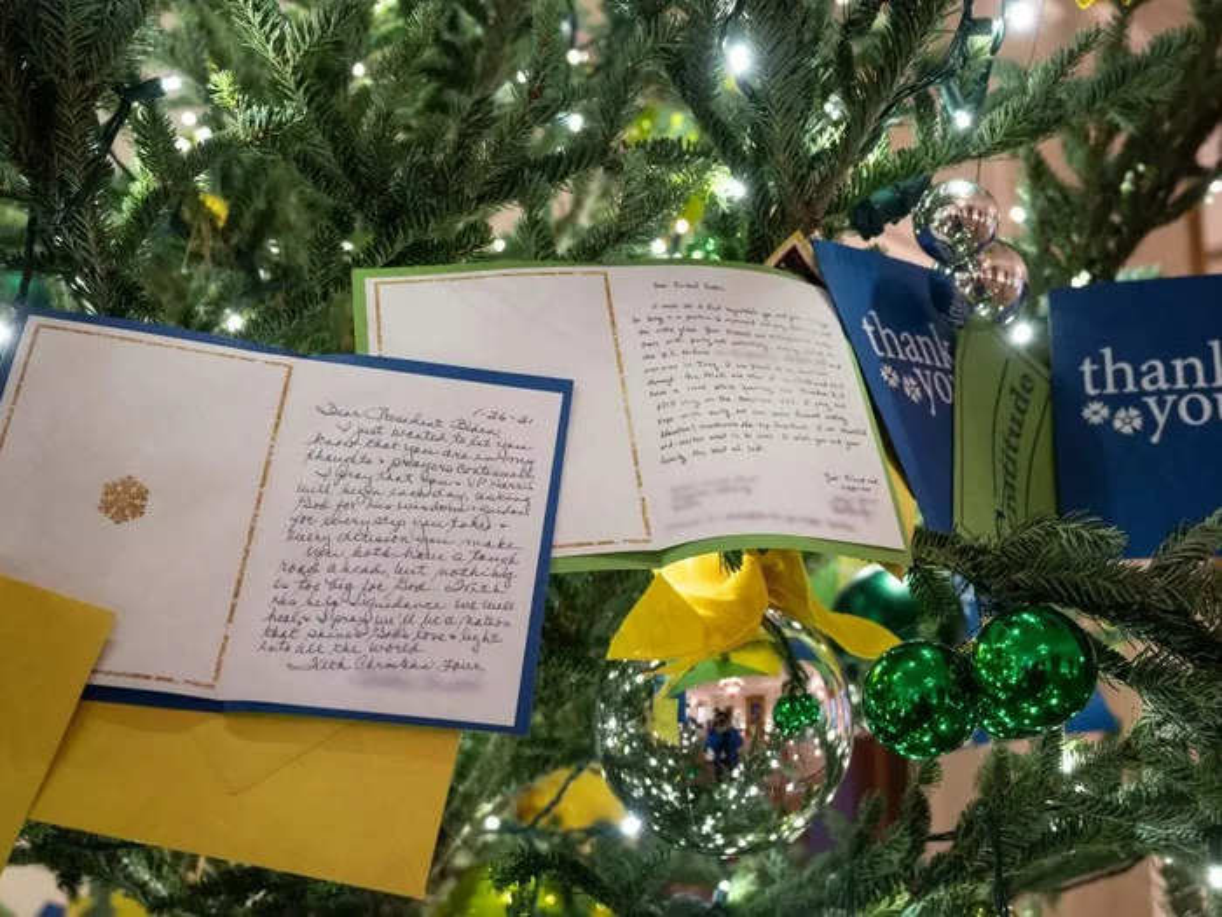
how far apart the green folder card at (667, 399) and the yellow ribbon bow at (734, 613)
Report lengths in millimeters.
91 millimeters

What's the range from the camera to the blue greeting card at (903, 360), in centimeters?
66.1 centimeters

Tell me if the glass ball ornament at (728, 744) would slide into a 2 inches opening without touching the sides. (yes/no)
no

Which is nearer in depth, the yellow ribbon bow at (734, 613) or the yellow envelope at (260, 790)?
the yellow envelope

